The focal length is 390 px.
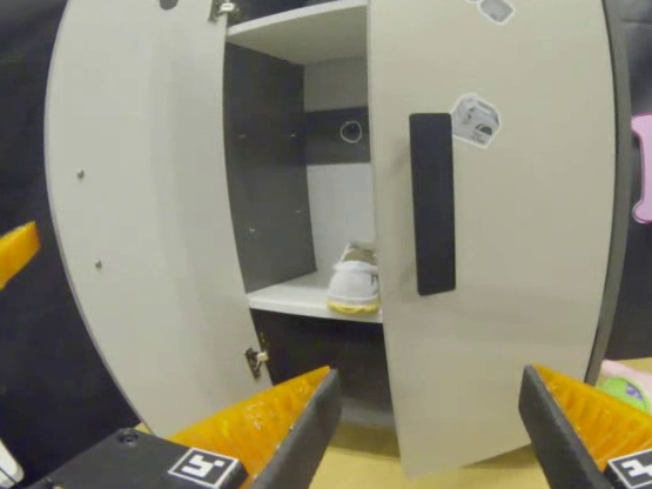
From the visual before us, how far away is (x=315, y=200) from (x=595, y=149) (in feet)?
1.87

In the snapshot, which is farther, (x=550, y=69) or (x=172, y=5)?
(x=172, y=5)

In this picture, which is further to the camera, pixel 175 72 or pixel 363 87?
pixel 363 87

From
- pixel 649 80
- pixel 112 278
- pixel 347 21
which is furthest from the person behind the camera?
pixel 649 80

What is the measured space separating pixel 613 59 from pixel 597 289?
286 millimetres

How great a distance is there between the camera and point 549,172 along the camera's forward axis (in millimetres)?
288

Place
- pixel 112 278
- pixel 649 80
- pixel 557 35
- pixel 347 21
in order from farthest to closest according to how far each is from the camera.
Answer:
pixel 649 80, pixel 347 21, pixel 112 278, pixel 557 35

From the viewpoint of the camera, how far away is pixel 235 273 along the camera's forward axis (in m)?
0.54

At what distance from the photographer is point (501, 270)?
0.31 m

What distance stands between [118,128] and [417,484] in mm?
687

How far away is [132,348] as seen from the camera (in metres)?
0.36

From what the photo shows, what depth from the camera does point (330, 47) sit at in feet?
1.87

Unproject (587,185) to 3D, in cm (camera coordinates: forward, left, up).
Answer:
(29.0, -24.7, 6.5)

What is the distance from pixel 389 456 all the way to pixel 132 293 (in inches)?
19.98

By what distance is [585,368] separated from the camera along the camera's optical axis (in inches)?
13.76

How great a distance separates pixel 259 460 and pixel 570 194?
344 millimetres

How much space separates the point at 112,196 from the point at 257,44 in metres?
0.36

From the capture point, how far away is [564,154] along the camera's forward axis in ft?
0.93

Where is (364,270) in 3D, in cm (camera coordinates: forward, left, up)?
(47.9, -4.9, -3.9)

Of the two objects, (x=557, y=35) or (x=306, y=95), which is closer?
(x=557, y=35)

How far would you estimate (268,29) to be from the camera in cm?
46.2

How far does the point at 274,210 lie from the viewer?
2.143 feet

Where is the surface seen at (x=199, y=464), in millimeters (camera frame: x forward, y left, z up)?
(75, 37, -62)
